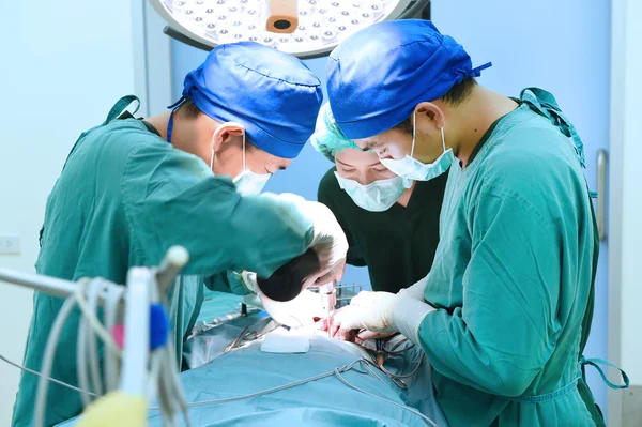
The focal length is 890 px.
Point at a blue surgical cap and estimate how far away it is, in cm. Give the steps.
Location: (391, 75)
Edges: (331, 103), (457, 43)
Size in the image = sqrt((457 - 331)**2 + (103 - 43)**2) = 140 px
True size ~ 24.2 cm
Depth = focal length * true size / size in the image = 890 * 24.2 / 140 = 153.8 cm
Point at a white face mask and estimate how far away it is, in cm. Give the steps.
Location: (417, 166)
Edges: (383, 165), (454, 156)
Size in the image = sqrt((454 - 383)**2 + (165 - 156)**2) = 72 px
True size ~ 13.1 cm
Depth = focal length * true size / size in the image = 890 * 13.1 / 72 = 161.9 cm
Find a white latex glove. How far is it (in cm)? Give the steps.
Location: (382, 315)
Edges: (333, 318), (433, 309)
Size in the image = sqrt((433 - 333)**2 + (318 - 309)**2) = 100 px
True size ~ 18.9 cm
Depth = focal length * true size / size in the image = 890 * 18.9 / 100 = 168.2 cm
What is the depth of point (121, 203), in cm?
132.5
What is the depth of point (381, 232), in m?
2.238
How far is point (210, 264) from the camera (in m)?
1.302
